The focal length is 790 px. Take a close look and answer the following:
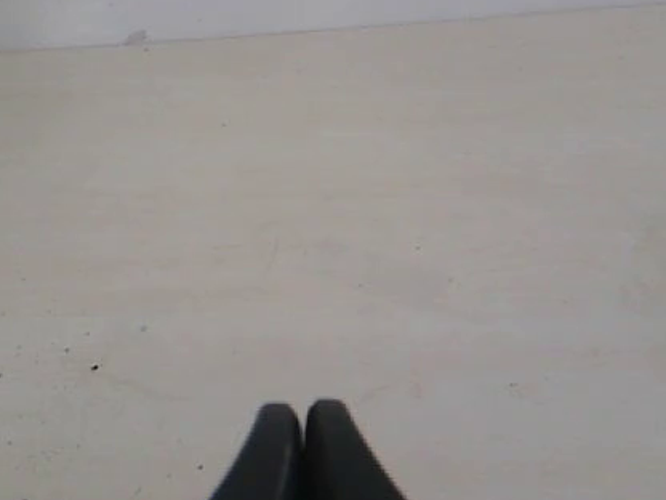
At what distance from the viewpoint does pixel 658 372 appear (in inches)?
13.52

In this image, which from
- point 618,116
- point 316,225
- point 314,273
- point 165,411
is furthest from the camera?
point 618,116

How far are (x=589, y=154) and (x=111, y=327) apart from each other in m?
0.30

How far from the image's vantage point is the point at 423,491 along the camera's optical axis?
30.6 centimetres

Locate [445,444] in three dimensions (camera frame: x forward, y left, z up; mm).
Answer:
(322, -45, -79)

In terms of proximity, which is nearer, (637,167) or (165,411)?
(165,411)

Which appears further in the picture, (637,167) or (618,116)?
(618,116)

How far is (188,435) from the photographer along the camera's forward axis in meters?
0.34

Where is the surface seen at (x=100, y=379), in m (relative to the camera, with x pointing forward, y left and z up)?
(0.367, 0.109, -0.060)

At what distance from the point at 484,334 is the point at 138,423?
162mm

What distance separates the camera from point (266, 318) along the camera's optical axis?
0.39 m

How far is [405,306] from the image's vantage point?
15.26 inches

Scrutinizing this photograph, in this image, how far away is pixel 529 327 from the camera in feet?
1.21

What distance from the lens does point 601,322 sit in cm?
36.9

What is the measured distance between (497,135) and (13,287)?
0.31 m

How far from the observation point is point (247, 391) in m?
0.35

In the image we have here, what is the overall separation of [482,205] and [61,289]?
237 millimetres

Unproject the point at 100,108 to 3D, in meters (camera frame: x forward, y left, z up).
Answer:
(0.592, 0.176, 0.107)

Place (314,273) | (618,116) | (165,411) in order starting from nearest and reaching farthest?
(165,411) < (314,273) < (618,116)

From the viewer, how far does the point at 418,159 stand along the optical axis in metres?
0.49

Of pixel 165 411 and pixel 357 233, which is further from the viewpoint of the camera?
pixel 357 233

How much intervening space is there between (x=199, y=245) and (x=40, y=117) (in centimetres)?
22.5

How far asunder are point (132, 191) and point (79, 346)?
13.8 centimetres
